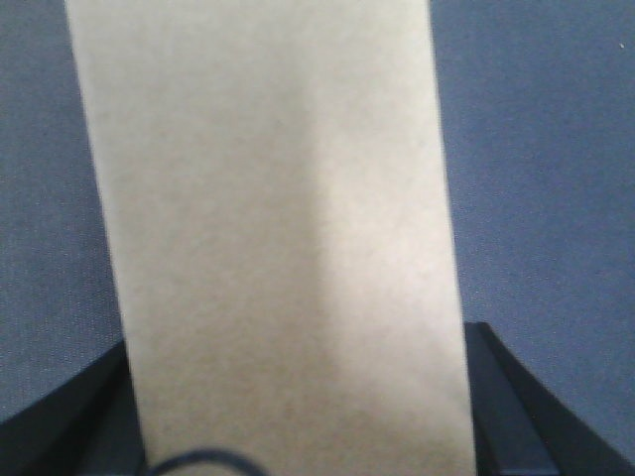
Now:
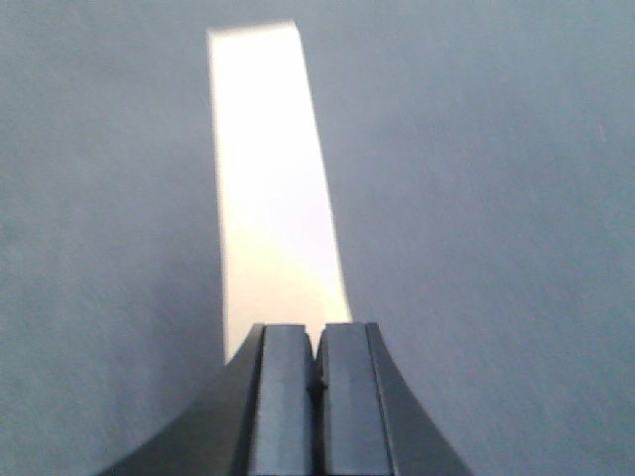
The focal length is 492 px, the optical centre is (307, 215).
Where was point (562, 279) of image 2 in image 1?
[557, 235]
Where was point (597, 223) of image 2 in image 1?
[607, 163]
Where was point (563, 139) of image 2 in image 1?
[588, 44]
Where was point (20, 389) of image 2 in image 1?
out of view
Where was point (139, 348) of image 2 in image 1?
[76, 339]
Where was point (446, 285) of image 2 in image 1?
hidden
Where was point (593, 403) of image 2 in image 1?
[566, 372]
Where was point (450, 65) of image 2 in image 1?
out of view
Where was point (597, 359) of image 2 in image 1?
[578, 326]
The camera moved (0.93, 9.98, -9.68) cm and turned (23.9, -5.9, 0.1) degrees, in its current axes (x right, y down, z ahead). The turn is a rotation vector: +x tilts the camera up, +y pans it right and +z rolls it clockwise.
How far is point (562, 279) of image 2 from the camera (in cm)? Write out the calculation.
In image 1: (557, 235)
Lens distortion: small
Corrected for the turn = (557, 235) rotated by (-23.9, 5.9, -0.1) degrees = (660, 466)
Parallax in y = 466 - 279 = 187 px
Pixels from centre = 466 - 215 = 251 px
Depth = (focal length * move down - pixels from centre * move ahead) / parallax = (492 * 9.98 - 251 * (-9.68)) / 187 = (4910.16 - (-2429.68)) / 187 = 7339.84 / 187 = 39.3 cm
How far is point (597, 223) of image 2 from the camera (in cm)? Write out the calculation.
In image 1: (607, 163)
Lens distortion: small
Corrected for the turn = (607, 163) rotated by (-23.9, 5.9, -0.1) degrees = (698, 377)
Parallax in y = 377 - 223 = 154 px
Pixels from centre = 377 - 215 = 162 px
Depth = (focal length * move down - pixels from centre * move ahead) / parallax = (492 * 9.98 - 162 * (-9.68)) / 154 = (4910.16 - (-1568.16)) / 154 = 6478.32 / 154 = 42.1 cm
